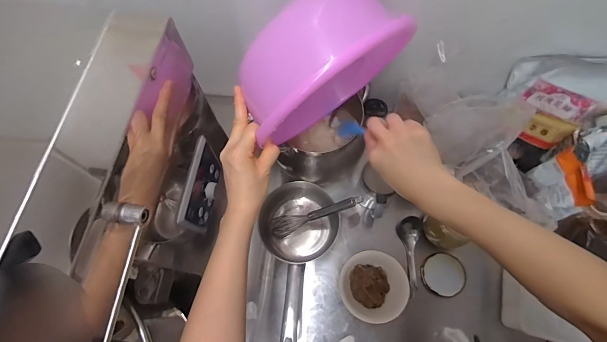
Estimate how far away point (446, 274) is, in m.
0.64
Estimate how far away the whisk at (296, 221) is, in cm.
65.1
